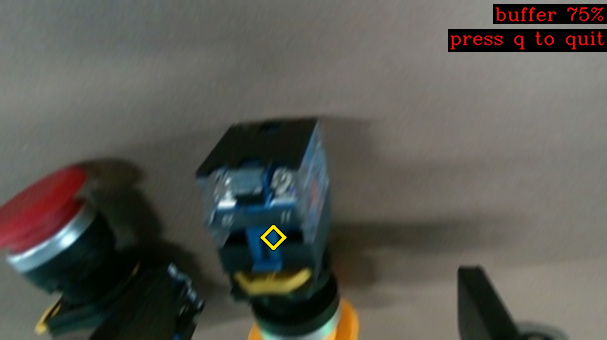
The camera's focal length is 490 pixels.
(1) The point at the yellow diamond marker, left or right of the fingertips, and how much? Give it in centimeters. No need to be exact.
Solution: 1 cm left
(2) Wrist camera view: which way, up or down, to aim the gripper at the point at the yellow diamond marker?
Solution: up
